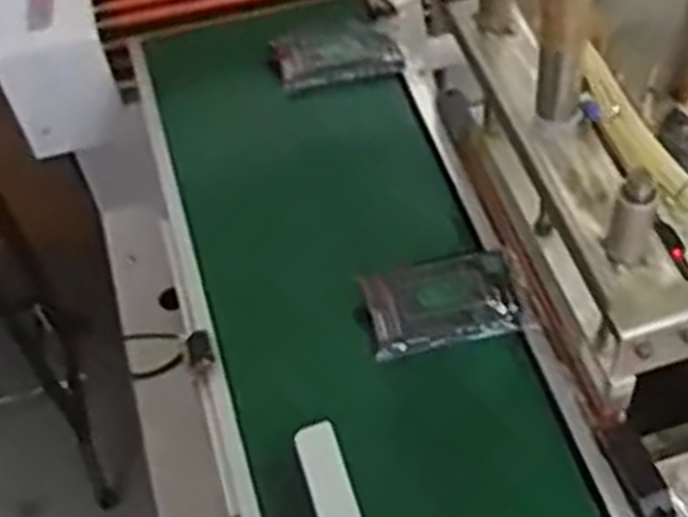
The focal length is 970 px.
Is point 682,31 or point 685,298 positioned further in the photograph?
point 682,31

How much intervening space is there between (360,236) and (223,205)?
0.186 meters

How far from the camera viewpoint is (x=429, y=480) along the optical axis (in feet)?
2.812

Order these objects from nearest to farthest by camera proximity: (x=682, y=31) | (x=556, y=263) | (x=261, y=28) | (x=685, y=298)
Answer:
(x=685, y=298)
(x=556, y=263)
(x=682, y=31)
(x=261, y=28)

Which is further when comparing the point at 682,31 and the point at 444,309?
the point at 682,31

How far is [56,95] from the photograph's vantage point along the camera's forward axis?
1185 millimetres

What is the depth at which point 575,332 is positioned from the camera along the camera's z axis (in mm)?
780

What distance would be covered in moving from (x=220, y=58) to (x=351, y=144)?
0.657 ft

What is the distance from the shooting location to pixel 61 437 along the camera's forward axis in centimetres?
166.7

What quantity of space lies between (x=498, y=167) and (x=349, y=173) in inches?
16.28

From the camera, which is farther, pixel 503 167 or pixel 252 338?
pixel 252 338

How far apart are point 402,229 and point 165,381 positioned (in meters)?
0.467

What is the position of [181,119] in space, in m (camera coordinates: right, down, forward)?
(-0.194, -0.168, 1.215)

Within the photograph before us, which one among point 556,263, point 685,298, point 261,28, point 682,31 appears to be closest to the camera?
point 685,298

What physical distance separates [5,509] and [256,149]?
0.797 metres

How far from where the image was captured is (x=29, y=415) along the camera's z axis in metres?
1.675

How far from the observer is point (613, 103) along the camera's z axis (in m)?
0.686

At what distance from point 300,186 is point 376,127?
127 mm

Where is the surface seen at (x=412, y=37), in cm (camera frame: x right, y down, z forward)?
(8.6, -27.3, 121.6)

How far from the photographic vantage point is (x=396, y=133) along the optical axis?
129.4 cm

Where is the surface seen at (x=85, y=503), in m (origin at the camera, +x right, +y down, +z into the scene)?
(-0.423, 0.406, 1.640)

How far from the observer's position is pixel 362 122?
1.280 metres

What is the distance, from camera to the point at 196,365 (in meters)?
0.856
